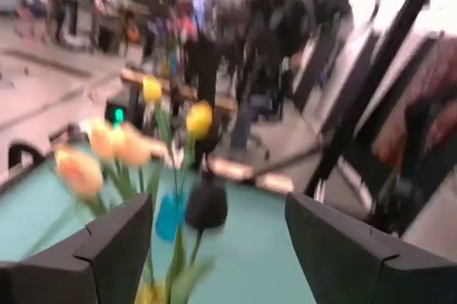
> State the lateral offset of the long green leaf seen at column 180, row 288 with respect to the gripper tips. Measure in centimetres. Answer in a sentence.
For the fingers to line up with the long green leaf seen at column 180, row 288, the hand should shift 3.3 cm left.
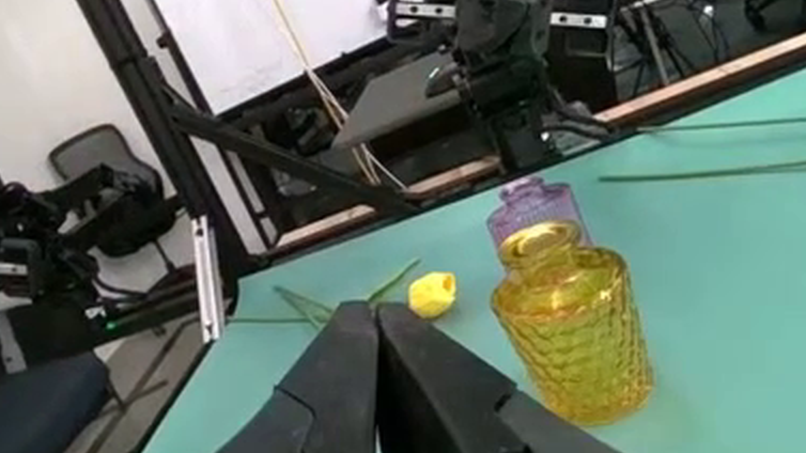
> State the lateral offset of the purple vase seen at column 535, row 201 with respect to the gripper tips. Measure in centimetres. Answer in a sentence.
For the fingers to line up with the purple vase seen at column 535, row 201, the hand should shift 14.6 cm right.
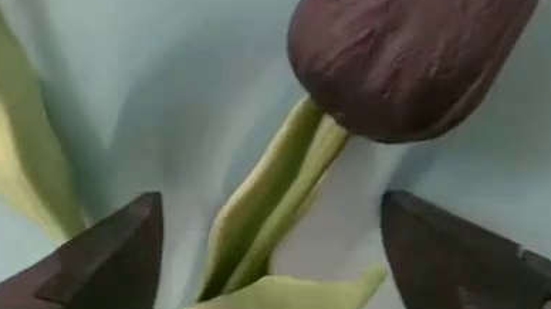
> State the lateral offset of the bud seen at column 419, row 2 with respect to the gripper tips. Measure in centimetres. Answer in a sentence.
For the fingers to line up with the bud seen at column 419, row 2, the hand should shift 1.5 cm right.
